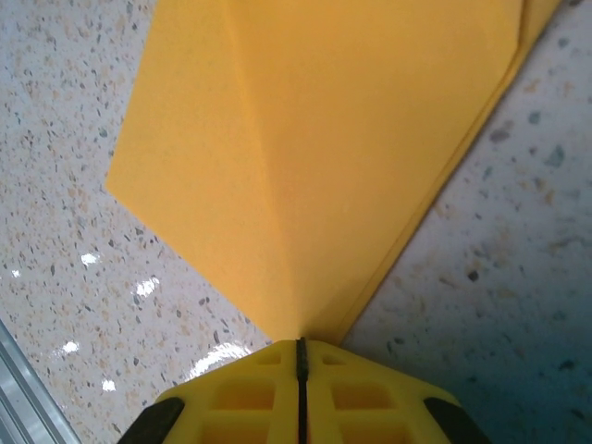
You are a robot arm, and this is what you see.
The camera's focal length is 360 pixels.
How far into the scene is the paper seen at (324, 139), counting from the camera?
8.3 centimeters
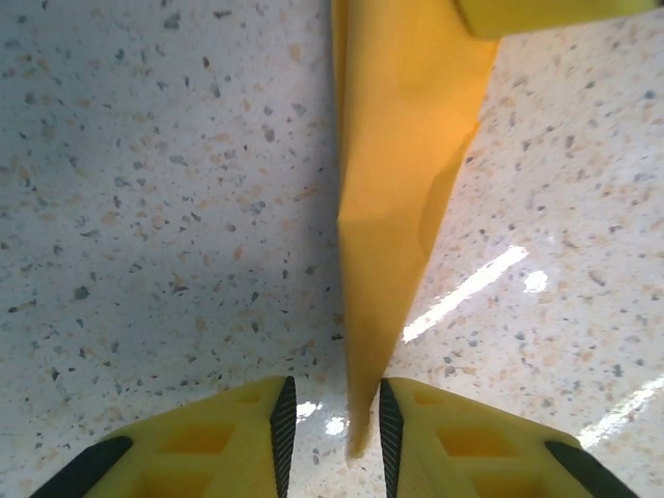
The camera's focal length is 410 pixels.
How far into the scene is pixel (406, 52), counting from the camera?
9.3 centimeters
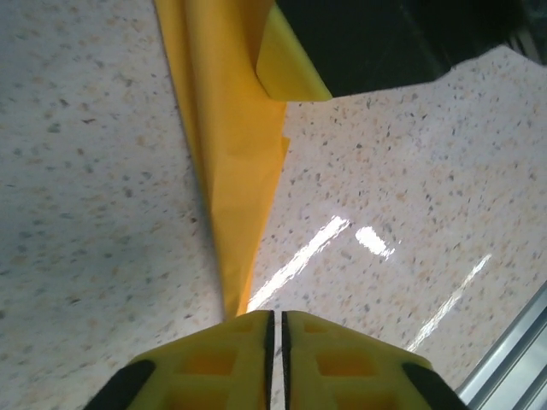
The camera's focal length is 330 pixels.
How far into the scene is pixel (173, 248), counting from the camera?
13.7 centimeters
